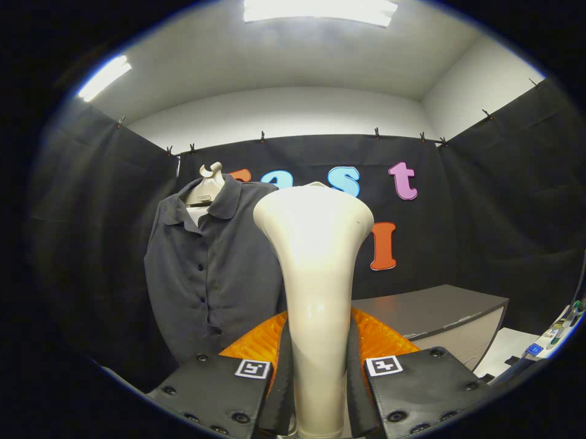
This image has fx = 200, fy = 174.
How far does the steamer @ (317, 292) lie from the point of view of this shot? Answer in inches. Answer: I'd estimate 4.2 inches.
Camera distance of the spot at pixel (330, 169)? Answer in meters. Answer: I'd say 1.287 meters.
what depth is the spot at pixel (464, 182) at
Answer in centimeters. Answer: 101.1 centimeters.
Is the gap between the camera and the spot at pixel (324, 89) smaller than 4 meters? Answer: yes
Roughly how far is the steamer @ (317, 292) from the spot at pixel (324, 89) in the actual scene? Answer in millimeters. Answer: That's roughly 2859 millimeters.
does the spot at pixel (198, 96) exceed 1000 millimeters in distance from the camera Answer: yes
